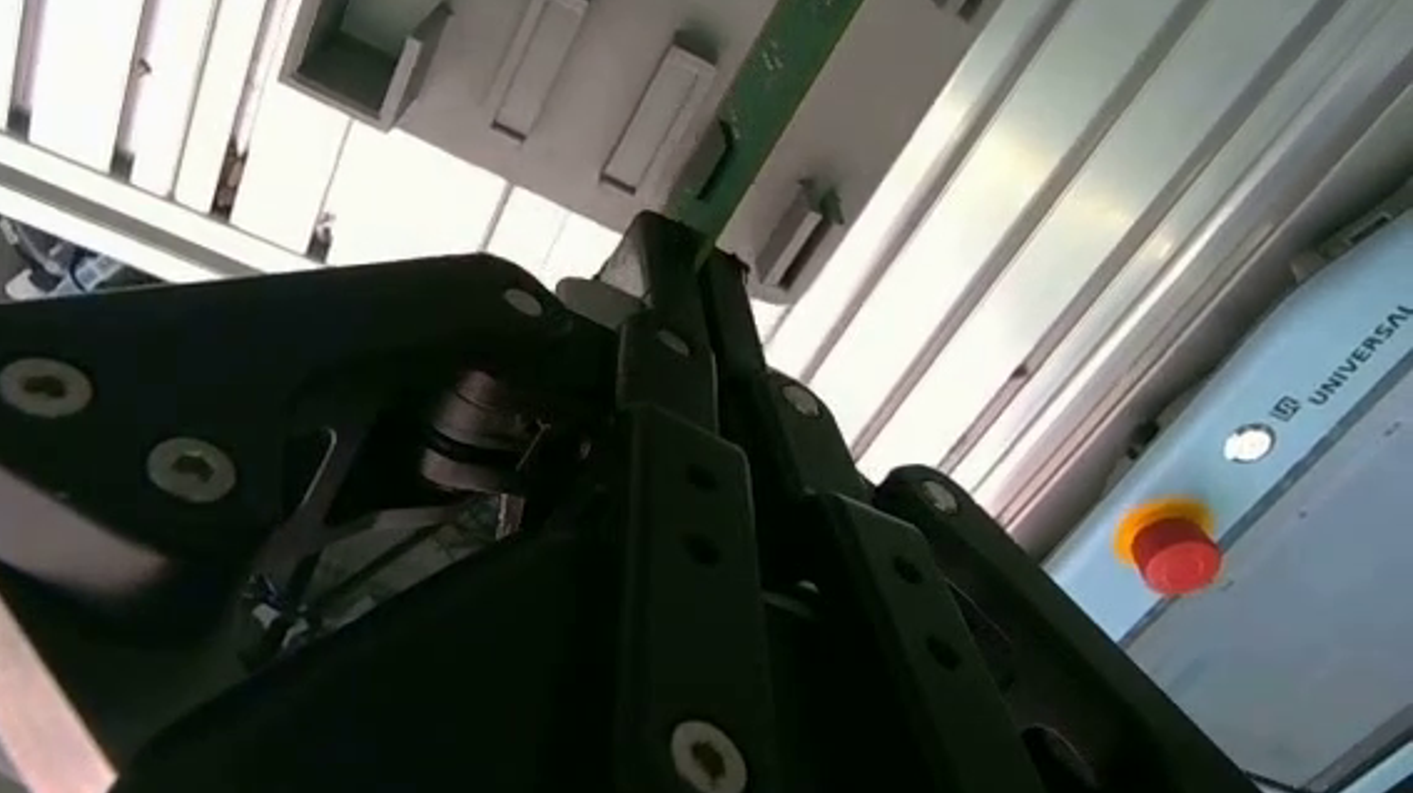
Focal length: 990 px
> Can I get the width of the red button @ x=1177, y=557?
1.1 inches
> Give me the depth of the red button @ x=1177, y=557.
14.5 inches
